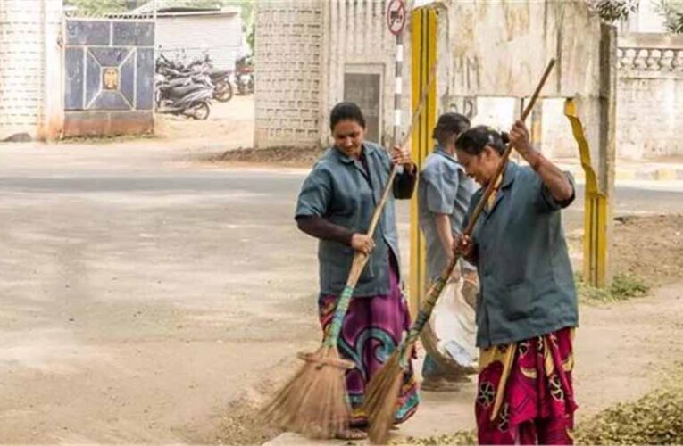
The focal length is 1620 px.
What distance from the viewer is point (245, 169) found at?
24375 millimetres

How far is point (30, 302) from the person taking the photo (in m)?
11.1

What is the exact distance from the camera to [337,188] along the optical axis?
22.5ft

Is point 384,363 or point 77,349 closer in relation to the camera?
point 384,363

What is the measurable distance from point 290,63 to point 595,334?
17021mm

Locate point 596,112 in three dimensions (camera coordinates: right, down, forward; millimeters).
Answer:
(1777, -767, 11305)

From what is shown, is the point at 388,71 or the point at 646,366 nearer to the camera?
the point at 646,366

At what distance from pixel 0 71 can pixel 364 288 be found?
81.7 ft

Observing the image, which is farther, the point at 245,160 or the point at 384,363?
the point at 245,160

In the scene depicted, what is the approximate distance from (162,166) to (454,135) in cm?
1763

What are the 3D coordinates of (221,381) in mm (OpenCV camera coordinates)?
(-638, 845, 8664)

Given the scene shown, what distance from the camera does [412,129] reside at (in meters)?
8.07

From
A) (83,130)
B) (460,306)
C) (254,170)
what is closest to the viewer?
(460,306)

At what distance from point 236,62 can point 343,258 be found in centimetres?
3902

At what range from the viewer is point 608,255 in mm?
11695

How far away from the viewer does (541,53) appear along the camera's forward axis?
10.5 m

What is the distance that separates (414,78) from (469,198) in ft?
6.31

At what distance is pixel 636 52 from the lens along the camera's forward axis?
2598cm

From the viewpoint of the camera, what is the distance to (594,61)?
1116cm

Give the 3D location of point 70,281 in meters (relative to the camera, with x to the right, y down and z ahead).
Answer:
(-2.03, 0.44, 12.13)

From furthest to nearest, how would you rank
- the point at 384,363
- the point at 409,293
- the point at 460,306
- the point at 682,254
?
1. the point at 682,254
2. the point at 409,293
3. the point at 460,306
4. the point at 384,363

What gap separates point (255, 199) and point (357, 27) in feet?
25.8

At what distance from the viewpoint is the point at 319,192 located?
6844 mm
